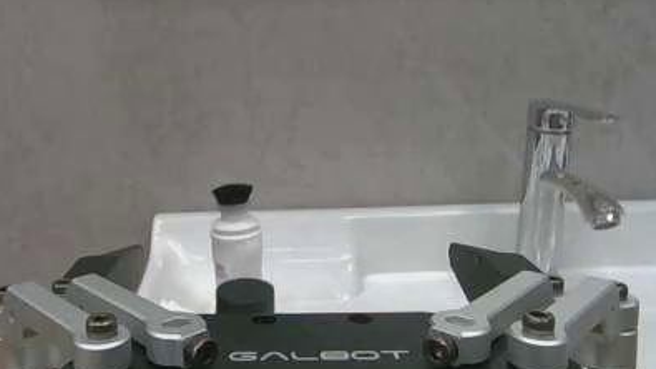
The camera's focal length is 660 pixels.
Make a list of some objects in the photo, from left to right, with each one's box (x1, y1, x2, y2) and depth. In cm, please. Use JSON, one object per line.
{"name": "white bottle", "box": [211, 184, 262, 286], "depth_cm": 48.9}
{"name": "chrome faucet", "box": [516, 100, 623, 273], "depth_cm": 62.9}

